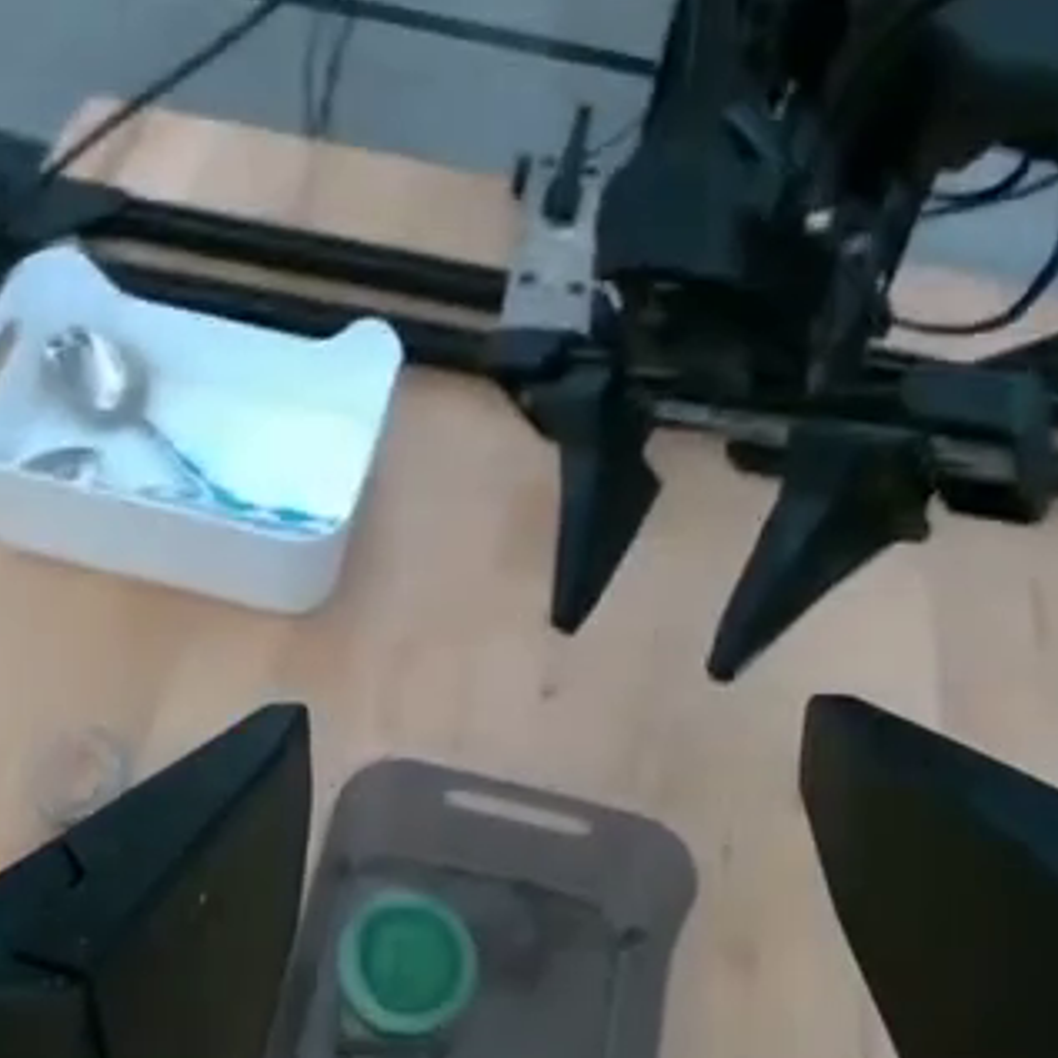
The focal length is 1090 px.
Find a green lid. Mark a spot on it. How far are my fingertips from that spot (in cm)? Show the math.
Where the fingertips would meet: at (549, 734), depth ≈ 11.0 cm
Green lid: at (408, 952), depth ≈ 34.5 cm
Ahead = object depth - fingertip depth = 34.5 - 11.0 = 23.5 cm
Right of the fingertips ≈ -2.3 cm
Down from the fingertips ≈ 11.1 cm
Distance = sqrt(ahead^2 + right^2 + down^2) = sqrt(23.5^2 + (-2.3)^2 + 11.1^2) = 26.1 cm
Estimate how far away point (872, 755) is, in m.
0.091
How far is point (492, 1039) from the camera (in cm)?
43.7
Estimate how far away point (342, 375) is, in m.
0.545
